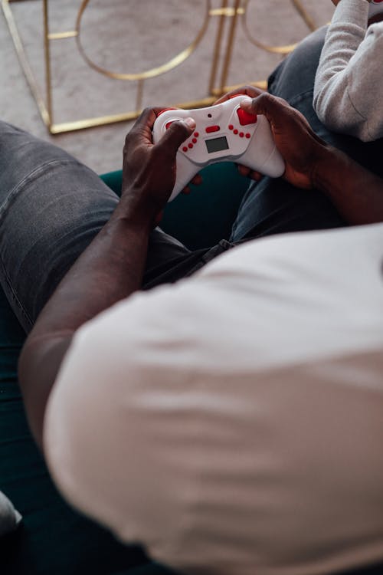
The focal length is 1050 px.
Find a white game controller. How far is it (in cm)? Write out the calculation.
Position in the image: (222, 141)
Endpoints: (153, 136), (274, 144)
Span in the image = sqrt((274 - 153)^2 + (144 - 136)^2) = 121 px
Actual span: about 14.5 cm
Depth = focal length * actual span / span in the image = 1050 * 14.5 / 121 = 125.8 cm
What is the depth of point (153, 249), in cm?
122.1
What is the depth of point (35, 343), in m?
1.049
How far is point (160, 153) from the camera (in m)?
1.190
